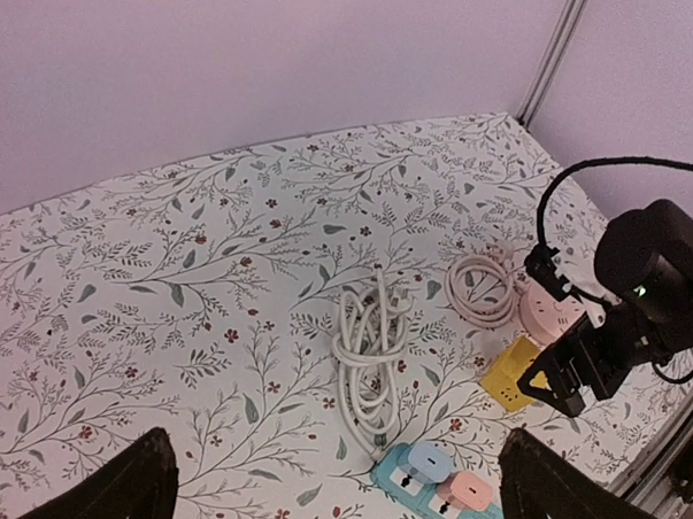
How much distance separates the camera from point <284, 87> (millimetres)?
The depth is 571 millimetres.
Of the two, point <30, 495> and point <483, 44>, which one is farther back?
It's point <483, 44>.
Given 170 millimetres, is point <378, 511> nearer the camera than that? Reply YES or NO.
NO
What is the distance between the camera and point <421, 458> (millimetres)?
Estimated at 317 millimetres.
I need to know: is point <354, 56> nearer the camera than point <659, 261> is? Reply YES or NO.
NO
Estimate how far point <378, 511> lies from point <421, 458> in the physical scene. Measure in millimetres.
Roughly 91 millimetres in a straight line.
